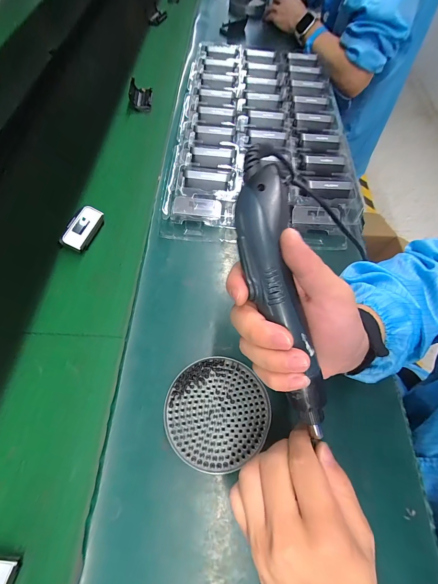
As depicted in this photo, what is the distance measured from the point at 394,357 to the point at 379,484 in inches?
5.54

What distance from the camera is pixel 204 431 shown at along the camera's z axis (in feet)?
0.95

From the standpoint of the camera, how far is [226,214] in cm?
41.5

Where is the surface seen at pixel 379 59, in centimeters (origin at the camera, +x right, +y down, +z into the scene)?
(33.8, -48.9, 56.5)

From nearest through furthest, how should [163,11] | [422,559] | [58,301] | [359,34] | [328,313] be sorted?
[328,313] < [422,559] < [58,301] < [359,34] < [163,11]

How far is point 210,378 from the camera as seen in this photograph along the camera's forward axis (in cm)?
31.5

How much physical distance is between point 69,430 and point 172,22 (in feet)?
3.75

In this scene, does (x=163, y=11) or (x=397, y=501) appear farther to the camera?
(x=163, y=11)

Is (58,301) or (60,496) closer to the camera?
(60,496)

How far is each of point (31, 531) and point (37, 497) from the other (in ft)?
0.09

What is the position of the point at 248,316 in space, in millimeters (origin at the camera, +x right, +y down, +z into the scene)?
(23, 19, 207)

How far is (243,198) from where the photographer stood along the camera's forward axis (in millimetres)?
200

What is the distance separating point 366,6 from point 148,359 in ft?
2.55

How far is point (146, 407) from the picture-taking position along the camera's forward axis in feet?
1.01

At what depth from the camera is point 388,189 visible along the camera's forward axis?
1.47 meters

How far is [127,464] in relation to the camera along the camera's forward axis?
0.28 meters

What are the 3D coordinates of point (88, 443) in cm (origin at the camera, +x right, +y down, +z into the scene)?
(-14.7, 17.1, 30.5)

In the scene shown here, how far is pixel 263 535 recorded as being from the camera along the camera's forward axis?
18.6 cm

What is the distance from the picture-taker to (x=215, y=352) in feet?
1.12

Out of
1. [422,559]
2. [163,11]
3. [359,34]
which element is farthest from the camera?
[163,11]

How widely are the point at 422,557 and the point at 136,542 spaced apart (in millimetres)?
274

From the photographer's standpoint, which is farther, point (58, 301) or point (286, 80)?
point (286, 80)

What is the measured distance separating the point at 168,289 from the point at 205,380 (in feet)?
0.45
